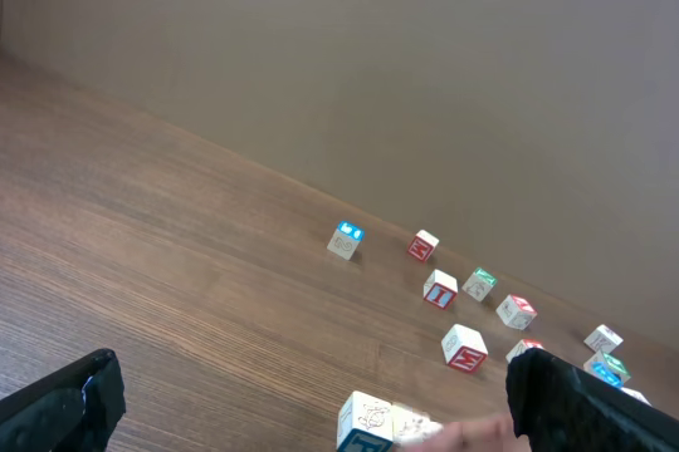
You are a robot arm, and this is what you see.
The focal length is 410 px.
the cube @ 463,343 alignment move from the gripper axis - 0.137m to the right, 0.206m down.
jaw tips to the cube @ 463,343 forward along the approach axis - 0.237m.
